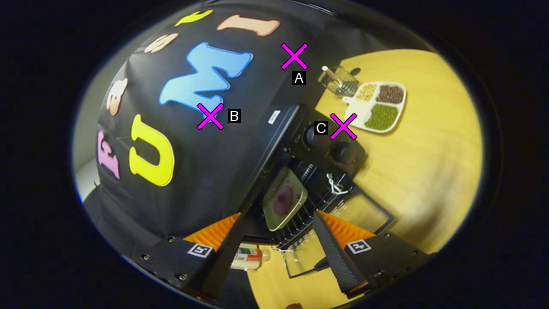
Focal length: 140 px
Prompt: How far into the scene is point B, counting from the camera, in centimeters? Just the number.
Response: 40.5

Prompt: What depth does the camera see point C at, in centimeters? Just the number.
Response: 33.4

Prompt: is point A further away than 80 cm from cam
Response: no

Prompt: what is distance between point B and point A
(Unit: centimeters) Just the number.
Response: 39.1

